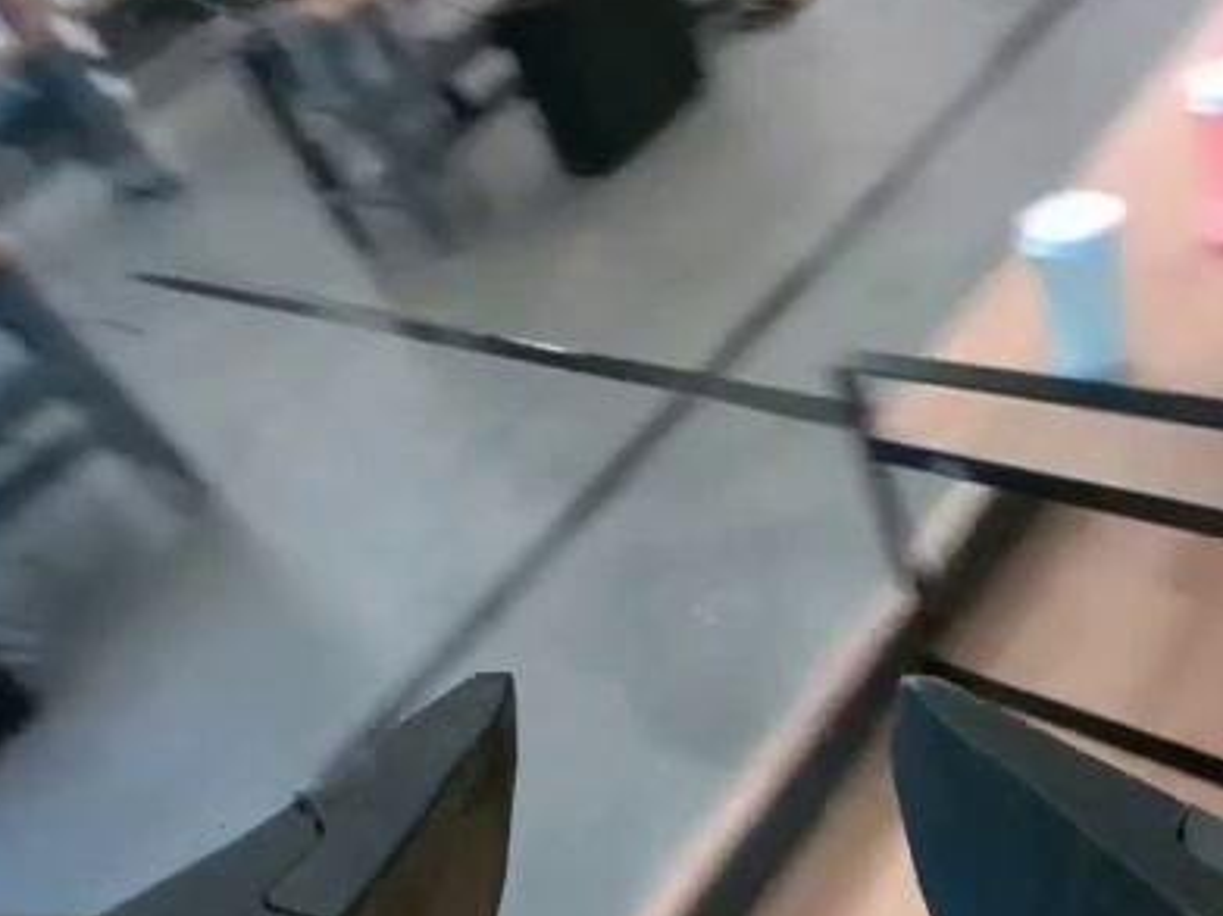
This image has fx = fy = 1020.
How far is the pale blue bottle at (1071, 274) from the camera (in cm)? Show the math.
Actual size ≈ 5.9 cm
Edge pixels: (1071, 192), (1071, 376)
Apparent size = 376 - 192 = 184 px
Depth = focal length · actual size / apparent size = 1020 · 5.9 / 184 = 32.7 cm
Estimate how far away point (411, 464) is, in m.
2.55
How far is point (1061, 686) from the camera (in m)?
0.43
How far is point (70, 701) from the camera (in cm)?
239.6
